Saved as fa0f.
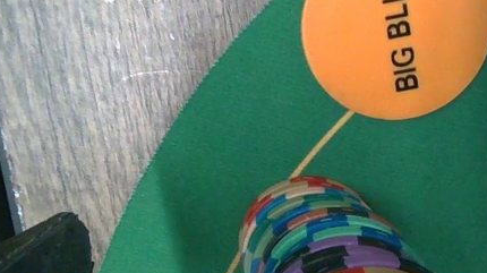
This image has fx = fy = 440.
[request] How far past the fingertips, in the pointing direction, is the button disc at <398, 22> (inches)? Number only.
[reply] 1.4
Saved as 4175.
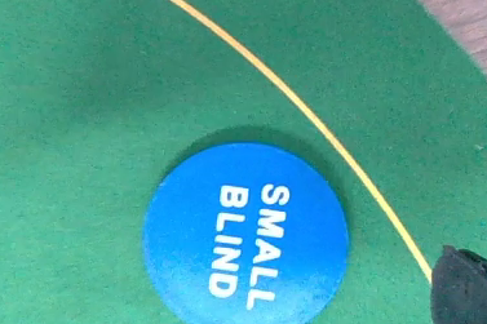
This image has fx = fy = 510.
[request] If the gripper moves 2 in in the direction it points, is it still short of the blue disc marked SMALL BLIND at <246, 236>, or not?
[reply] no
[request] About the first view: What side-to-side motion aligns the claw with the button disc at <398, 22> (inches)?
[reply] right: 1.0
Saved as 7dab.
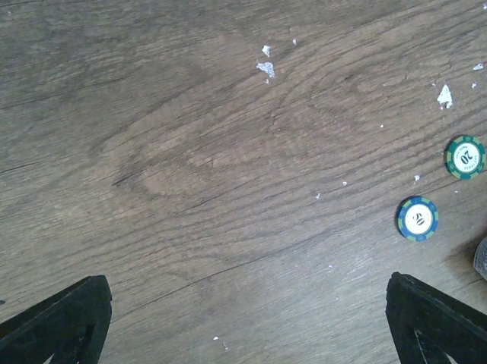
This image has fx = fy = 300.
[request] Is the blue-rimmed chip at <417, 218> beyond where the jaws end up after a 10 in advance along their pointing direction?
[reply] no
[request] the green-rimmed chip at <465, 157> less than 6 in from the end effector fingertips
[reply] no
